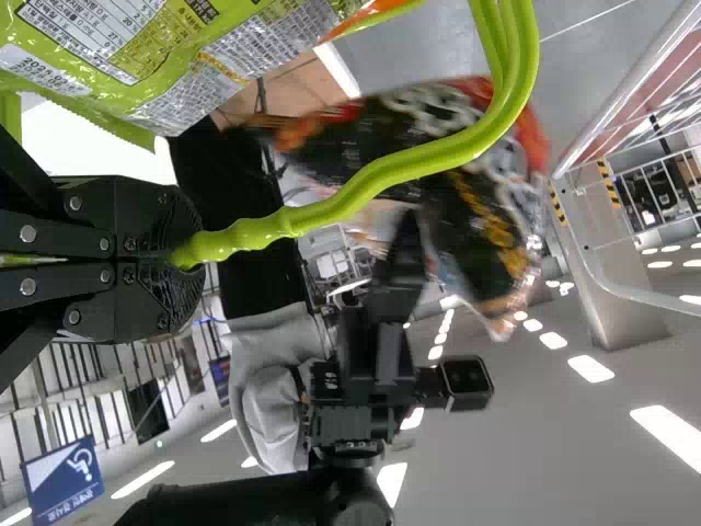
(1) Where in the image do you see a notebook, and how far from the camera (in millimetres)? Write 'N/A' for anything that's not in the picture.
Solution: N/A
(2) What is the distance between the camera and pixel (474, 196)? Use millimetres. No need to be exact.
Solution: about 219mm
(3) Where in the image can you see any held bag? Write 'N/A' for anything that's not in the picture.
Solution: (471, 197)
